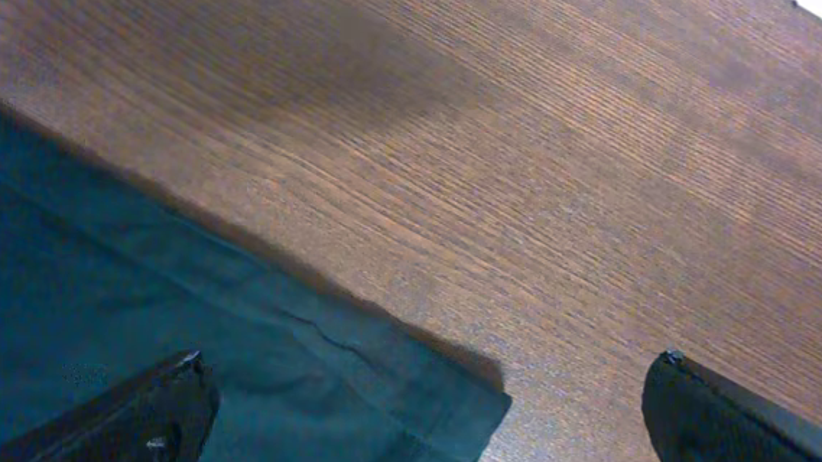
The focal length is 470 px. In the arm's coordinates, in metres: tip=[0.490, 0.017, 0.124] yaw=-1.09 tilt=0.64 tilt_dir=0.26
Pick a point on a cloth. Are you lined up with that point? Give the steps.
Cloth: pixel (109, 286)
Spot straight below the gripper: (383, 333)
Error right in the picture ~ -0.124 m
Error up in the picture ~ 0.020 m
Picture right, in the arm's axes = (cos(yaw), sin(yaw)) = (cos(-1.09), sin(-1.09)) = (0.462, -0.887)
Picture up, in the arm's axes = (-sin(yaw), cos(yaw)) = (0.887, 0.462)
Move = error right * picture right + error up * picture up = -0.124 * (0.462, -0.887) + 0.020 * (0.887, 0.462) = (-0.040, 0.119) m
New position = tip + move = (0.490, 0.017) + (-0.040, 0.119) = (0.450, 0.136) m
Distance to move = sqrt((-0.040)**2 + 0.119**2) = 0.126 m
Lined up (within 0.02 m)? 0.126 >= 0.02, so no
